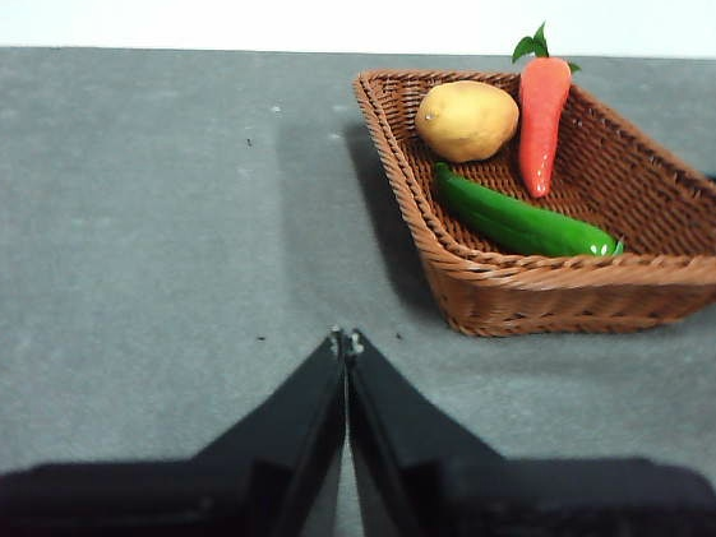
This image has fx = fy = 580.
> Measuring in pixels up from the bottom edge of the photo, is the orange carrot at a greater height than the pepper @ (518, 218)?
yes
> In a 180-degree rotated copy of this photo, is the gripper to the left of the matt yellow-brown potato?
no
